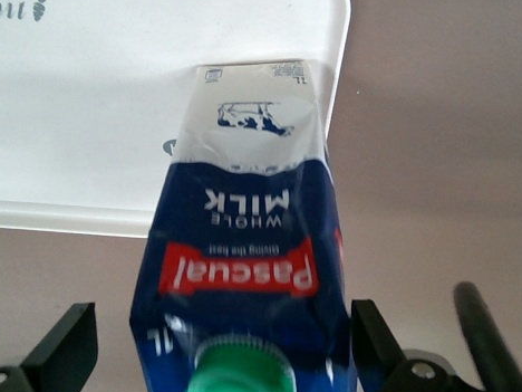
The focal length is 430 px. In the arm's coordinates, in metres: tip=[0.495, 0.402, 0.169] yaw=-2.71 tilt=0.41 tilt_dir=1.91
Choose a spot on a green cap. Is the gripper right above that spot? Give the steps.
Green cap: pixel (239, 380)
Going straight down, the gripper lands at: (243, 118)
Error right in the picture: about 0.009 m
Error up in the picture: about 0.021 m, ignoring height (the point only appears below the landing spot because of the viewpoint)
Picture right, in the arm's axes = (cos(yaw), sin(yaw)) = (cos(-2.71), sin(-2.71)) = (-0.908, -0.418)
Picture up, in the arm's axes = (-sin(yaw), cos(yaw)) = (0.418, -0.908)
Move = error right * picture right + error up * picture up = 0.009 * (-0.908, -0.418) + 0.021 * (0.418, -0.908) = (0.001, -0.023) m
New position = tip + move = (0.495, 0.402) + (0.001, -0.023) = (0.496, 0.379) m
Distance to move = sqrt(0.001^2 + (-0.023)^2) = 0.023 m
Lined up (within 0.02 m)? 0.023 >= 0.02, so no
